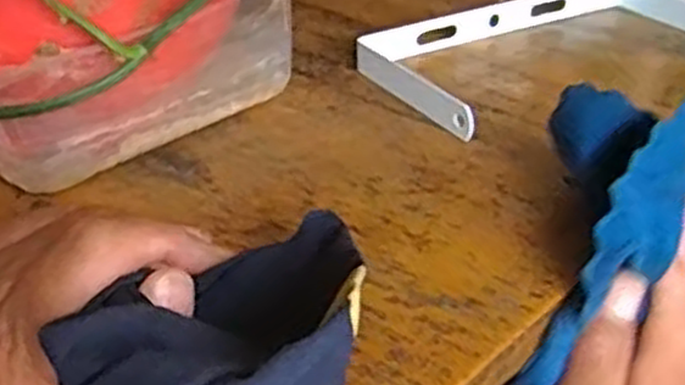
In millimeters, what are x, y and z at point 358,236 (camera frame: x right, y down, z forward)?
(6, 16, 319)

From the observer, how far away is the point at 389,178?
14.04 inches

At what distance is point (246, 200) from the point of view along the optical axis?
13.58 inches

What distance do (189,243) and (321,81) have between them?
19.9 cm

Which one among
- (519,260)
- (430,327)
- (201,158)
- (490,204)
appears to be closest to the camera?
(430,327)

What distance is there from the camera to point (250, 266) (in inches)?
11.05

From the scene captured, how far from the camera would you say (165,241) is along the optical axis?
25.3 cm

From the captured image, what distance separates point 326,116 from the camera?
0.409 m

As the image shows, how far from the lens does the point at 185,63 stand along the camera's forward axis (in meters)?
0.359

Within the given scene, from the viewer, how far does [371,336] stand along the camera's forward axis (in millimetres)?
268

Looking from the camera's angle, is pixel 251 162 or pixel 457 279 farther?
pixel 251 162

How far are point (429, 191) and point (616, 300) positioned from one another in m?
0.087

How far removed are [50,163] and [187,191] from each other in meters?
0.054

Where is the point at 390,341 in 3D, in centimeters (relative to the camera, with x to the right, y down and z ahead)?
(1.5, 4.6, 26.6)

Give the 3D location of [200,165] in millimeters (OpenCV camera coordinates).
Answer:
(-61, -12, 370)

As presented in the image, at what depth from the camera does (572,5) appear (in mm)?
513

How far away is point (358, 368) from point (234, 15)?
0.578 ft

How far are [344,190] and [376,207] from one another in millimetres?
18

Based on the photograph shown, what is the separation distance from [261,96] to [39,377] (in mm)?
199

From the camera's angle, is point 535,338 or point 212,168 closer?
point 535,338

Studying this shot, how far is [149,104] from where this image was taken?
35.4 centimetres

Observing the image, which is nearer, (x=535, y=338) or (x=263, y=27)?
(x=535, y=338)

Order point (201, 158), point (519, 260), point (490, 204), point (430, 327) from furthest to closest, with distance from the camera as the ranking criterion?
point (201, 158) → point (490, 204) → point (519, 260) → point (430, 327)
